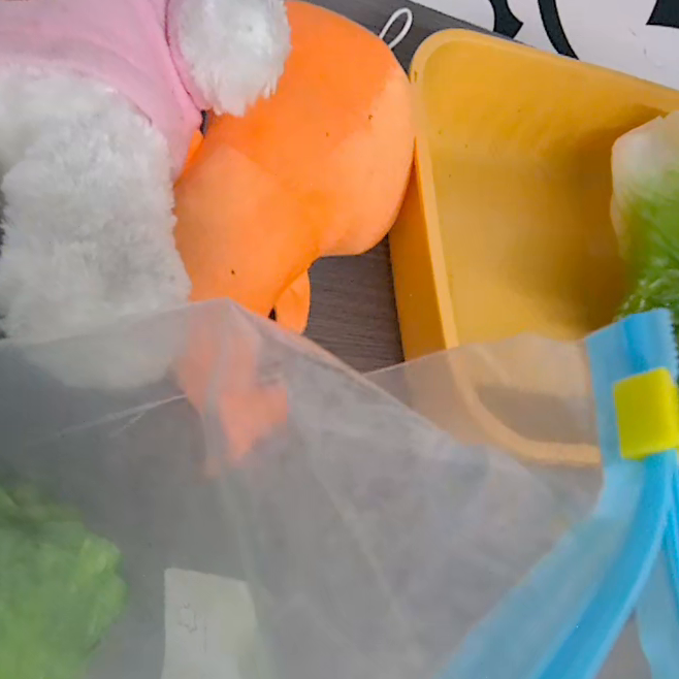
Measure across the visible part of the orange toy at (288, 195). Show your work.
True size ≈ 14.4 cm
Edge pixels: (231, 298), (376, 37)
Size in pixels = sqrt((376 - 231)^2 + (298 - 37)^2) = 299 px
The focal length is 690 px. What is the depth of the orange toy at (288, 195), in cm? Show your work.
Depth = focal length * true size / size in pixels = 690 * 14.4 / 299 = 33.2 cm
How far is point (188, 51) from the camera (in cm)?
29.2
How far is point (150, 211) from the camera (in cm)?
26.2
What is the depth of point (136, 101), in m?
0.287
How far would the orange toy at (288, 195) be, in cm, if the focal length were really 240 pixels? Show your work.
Depth = focal length * true size / size in pixels = 240 * 14.4 / 299 = 11.6 cm
